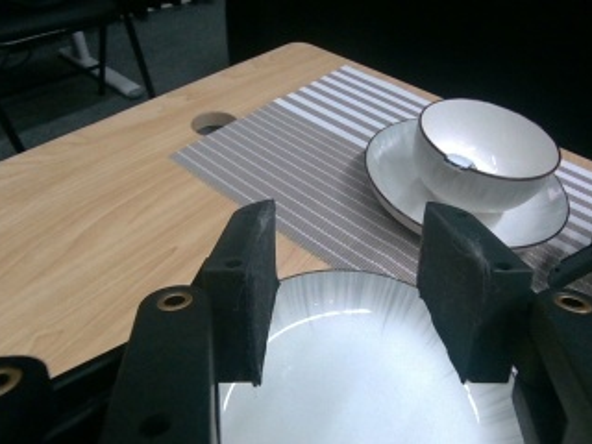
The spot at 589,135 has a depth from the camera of 1138 mm.
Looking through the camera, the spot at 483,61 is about 1241 mm away.
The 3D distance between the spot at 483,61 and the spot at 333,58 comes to 900 mm.
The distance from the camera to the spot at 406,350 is 245 mm.
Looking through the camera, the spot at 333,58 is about 573 mm away.
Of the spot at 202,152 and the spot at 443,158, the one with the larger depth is the spot at 202,152.
